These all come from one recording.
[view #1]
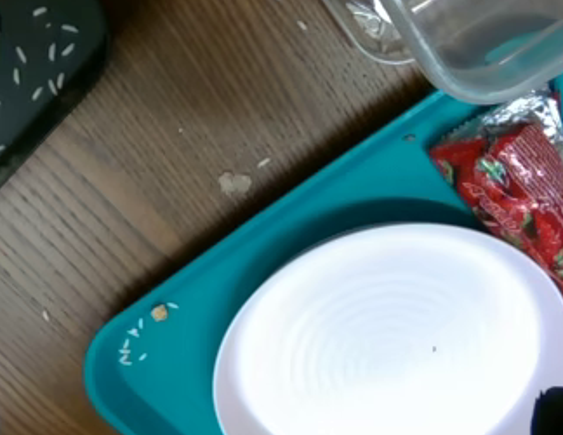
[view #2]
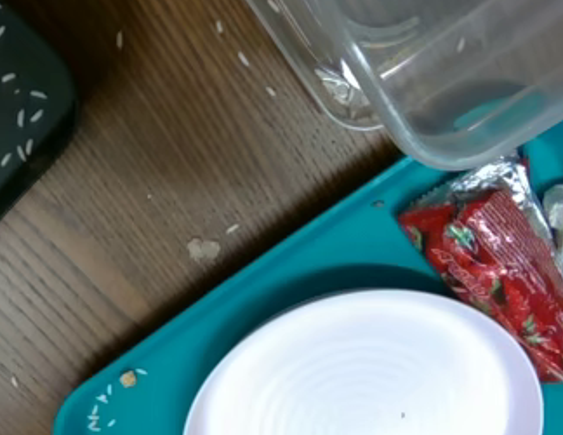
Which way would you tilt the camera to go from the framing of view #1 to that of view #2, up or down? Up
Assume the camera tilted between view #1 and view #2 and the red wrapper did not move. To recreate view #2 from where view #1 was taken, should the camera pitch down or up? Up
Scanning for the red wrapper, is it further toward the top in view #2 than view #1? No
